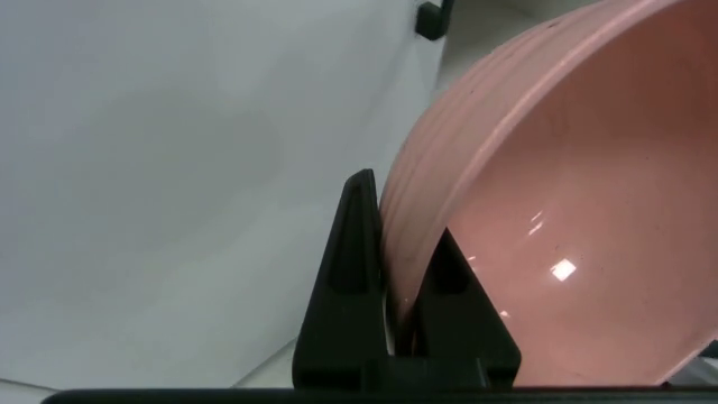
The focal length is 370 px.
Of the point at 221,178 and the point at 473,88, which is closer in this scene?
the point at 473,88

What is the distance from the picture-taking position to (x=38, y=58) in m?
0.142

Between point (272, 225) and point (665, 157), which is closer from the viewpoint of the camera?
point (665, 157)

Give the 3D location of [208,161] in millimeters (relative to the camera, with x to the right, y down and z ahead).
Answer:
(-91, -29, 227)

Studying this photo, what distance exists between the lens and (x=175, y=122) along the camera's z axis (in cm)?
19.5

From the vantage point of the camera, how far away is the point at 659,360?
0.453 ft

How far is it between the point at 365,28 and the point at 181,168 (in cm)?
14.6

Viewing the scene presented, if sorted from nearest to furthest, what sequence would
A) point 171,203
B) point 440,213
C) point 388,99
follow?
point 440,213 → point 171,203 → point 388,99

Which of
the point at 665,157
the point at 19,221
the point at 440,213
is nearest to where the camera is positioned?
the point at 440,213

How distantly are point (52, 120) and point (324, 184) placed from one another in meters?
0.199

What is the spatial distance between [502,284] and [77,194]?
209 millimetres

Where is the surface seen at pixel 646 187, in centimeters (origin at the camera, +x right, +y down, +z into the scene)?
(11.1, -0.7, 13.8)

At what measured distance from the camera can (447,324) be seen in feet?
0.231

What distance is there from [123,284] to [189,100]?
14.1 centimetres

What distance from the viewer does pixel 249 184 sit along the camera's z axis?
265 millimetres

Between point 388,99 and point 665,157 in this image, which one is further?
point 388,99

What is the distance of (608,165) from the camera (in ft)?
0.456

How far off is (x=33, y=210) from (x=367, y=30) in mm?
212

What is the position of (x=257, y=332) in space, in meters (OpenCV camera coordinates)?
(-0.121, 0.154, 0.452)

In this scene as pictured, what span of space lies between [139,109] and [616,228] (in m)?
0.220

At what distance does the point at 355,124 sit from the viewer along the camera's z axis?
11.76 inches

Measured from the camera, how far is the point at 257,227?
30.5cm

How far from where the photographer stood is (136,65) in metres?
0.165
